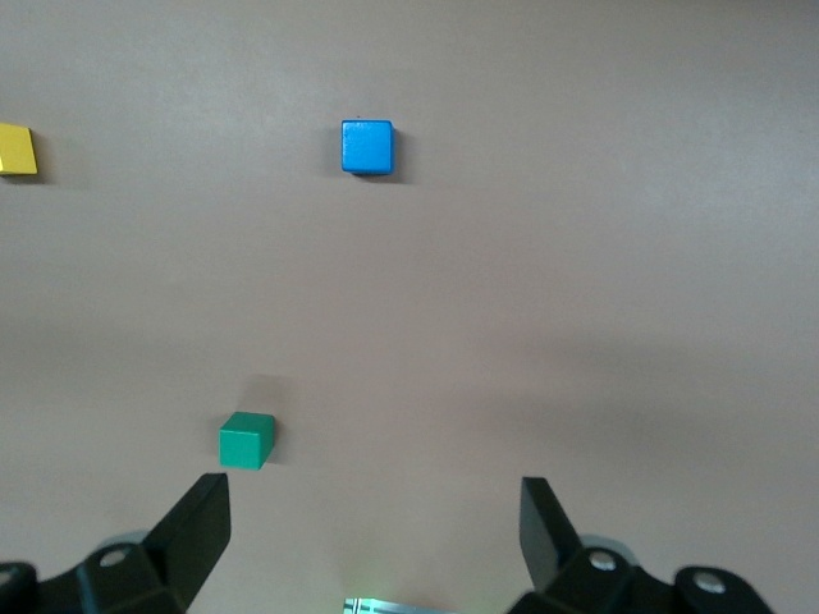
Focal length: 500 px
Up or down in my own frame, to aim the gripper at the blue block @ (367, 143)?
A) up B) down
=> A
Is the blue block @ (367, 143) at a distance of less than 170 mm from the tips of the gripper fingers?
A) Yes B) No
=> B
